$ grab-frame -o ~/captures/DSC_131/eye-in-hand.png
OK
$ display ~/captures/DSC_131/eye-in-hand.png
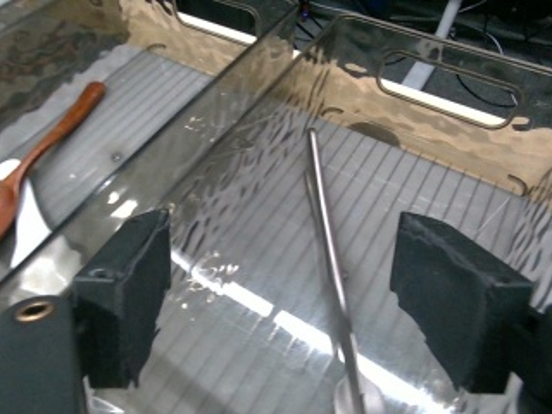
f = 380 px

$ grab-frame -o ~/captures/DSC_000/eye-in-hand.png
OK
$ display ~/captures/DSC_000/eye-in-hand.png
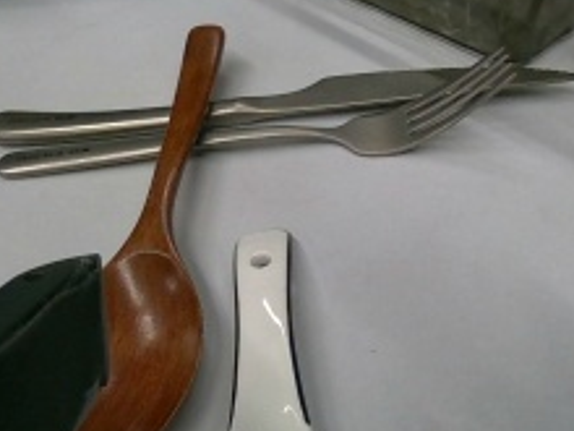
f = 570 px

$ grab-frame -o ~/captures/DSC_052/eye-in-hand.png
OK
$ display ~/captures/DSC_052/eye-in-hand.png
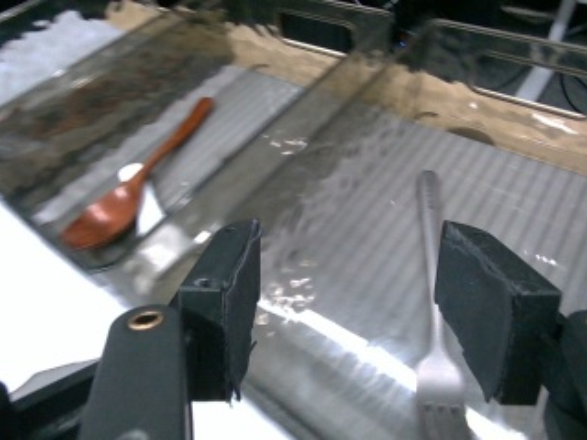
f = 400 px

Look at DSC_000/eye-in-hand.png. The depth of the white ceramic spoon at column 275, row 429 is five inches.
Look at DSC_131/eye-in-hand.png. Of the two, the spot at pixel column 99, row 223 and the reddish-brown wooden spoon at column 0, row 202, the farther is the reddish-brown wooden spoon at column 0, row 202.
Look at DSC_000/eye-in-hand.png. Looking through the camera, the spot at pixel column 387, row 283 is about six inches away.
